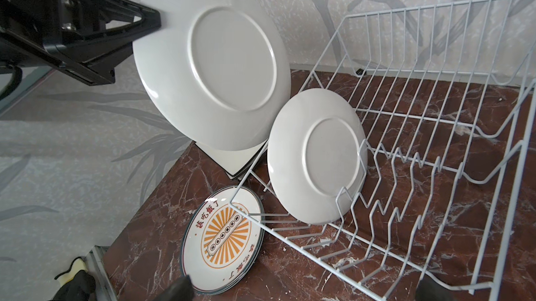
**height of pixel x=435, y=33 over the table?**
Measured up from the table, pixel x=435, y=33 is at 0.064 meters.

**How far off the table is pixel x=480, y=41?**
Measured up from the table, pixel x=480, y=41 is at 0.051 meters.

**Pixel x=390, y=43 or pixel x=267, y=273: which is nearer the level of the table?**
Of pixel x=390, y=43 and pixel x=267, y=273, pixel x=267, y=273 is lower.

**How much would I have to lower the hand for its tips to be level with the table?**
The tool tip's height over the table is 0.280 meters.

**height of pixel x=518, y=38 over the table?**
Measured up from the table, pixel x=518, y=38 is at 0.051 meters.

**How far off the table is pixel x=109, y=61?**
Pixel x=109, y=61 is 0.332 meters above the table.

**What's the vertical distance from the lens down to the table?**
The lens's height over the table is 0.377 meters.

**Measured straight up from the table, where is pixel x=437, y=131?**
Measured up from the table, pixel x=437, y=131 is at 0.000 meters.

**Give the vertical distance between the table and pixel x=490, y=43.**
Relative to the table, the height of pixel x=490, y=43 is 0.045 meters.

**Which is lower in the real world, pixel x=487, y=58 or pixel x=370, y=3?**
Of pixel x=487, y=58 and pixel x=370, y=3, pixel x=487, y=58 is lower.

